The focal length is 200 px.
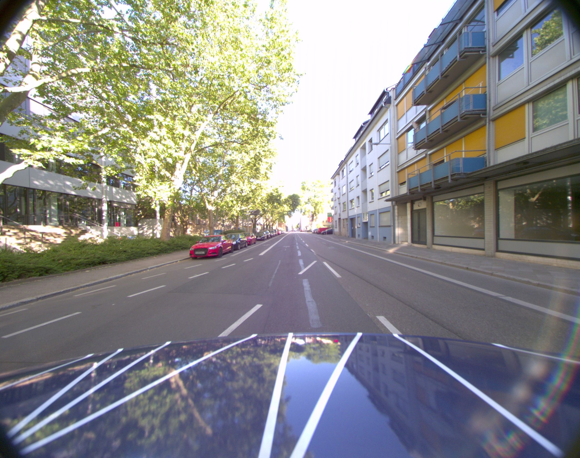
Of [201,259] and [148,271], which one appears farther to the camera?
[201,259]

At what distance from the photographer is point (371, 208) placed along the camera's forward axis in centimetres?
2279

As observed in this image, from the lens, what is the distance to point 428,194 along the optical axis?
12.9m

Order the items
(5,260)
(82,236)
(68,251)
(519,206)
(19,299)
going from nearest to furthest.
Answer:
1. (19,299)
2. (5,260)
3. (68,251)
4. (519,206)
5. (82,236)

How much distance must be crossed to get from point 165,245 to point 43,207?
49.3 ft

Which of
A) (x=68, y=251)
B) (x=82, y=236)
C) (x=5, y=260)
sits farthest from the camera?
(x=82, y=236)

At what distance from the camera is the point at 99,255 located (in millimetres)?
9337

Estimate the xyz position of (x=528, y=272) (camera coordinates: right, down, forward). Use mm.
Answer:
(7920, 1361, 6789)

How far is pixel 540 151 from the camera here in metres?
7.22

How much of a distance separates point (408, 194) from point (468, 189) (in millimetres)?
2962

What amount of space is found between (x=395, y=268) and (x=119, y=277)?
36.5 feet

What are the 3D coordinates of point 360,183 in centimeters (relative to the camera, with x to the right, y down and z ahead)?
(897, -620, 2624)

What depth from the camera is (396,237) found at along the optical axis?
17193 millimetres

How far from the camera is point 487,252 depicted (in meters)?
9.16

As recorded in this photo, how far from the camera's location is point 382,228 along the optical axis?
19.9 meters

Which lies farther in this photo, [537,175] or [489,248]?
[489,248]

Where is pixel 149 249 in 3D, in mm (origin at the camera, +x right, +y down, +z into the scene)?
(-8746, 1150, 12608)

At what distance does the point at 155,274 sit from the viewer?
8.92 meters

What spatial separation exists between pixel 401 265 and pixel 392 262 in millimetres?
772

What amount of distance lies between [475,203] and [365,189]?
498 inches

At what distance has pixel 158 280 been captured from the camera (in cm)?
762

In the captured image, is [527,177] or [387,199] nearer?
[527,177]

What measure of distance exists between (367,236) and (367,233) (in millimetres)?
345
